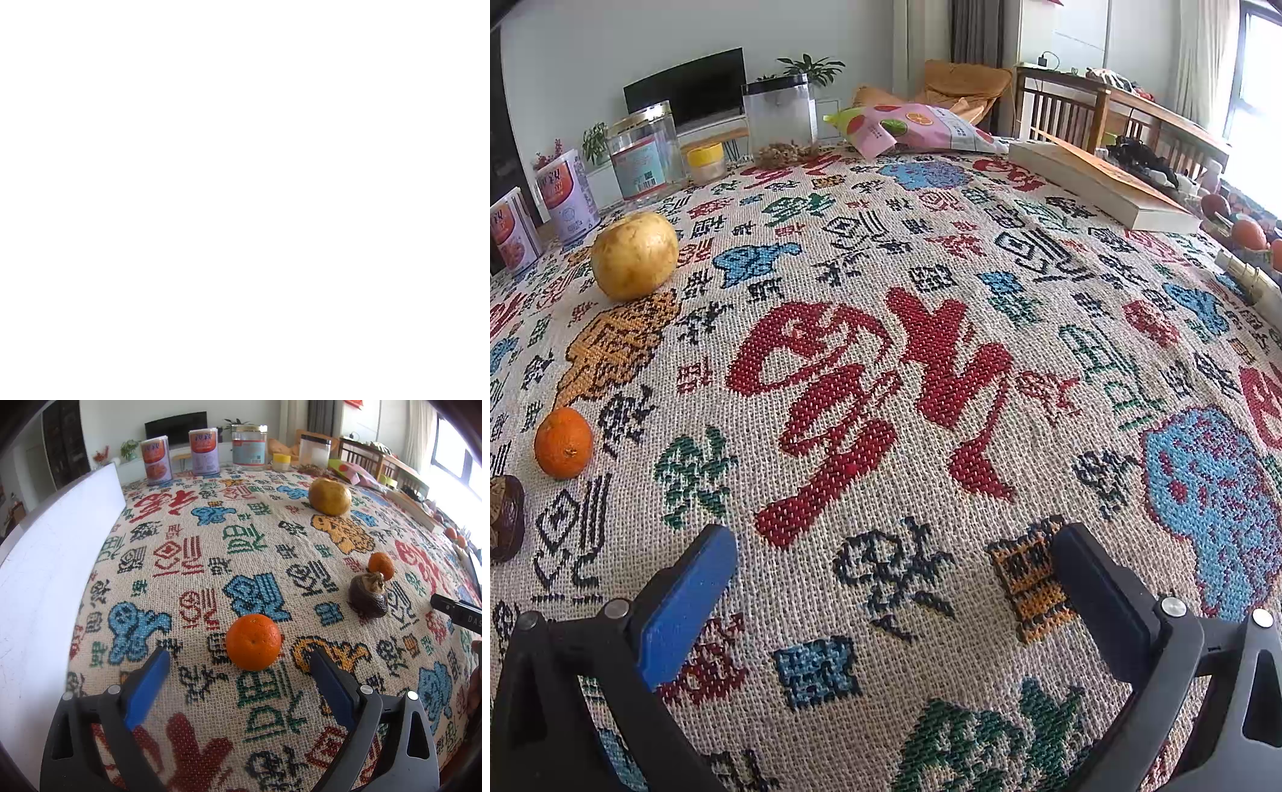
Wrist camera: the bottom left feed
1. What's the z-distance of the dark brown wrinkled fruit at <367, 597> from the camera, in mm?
roughly 117 mm
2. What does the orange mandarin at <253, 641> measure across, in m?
roughly 0.032 m
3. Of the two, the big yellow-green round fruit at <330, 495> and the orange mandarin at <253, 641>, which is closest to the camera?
the orange mandarin
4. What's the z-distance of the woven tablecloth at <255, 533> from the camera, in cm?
roughly 19.8 cm
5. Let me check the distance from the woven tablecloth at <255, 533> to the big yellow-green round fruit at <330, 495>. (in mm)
roughly 129 mm
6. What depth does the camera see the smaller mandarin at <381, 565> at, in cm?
roughly 14.4 cm
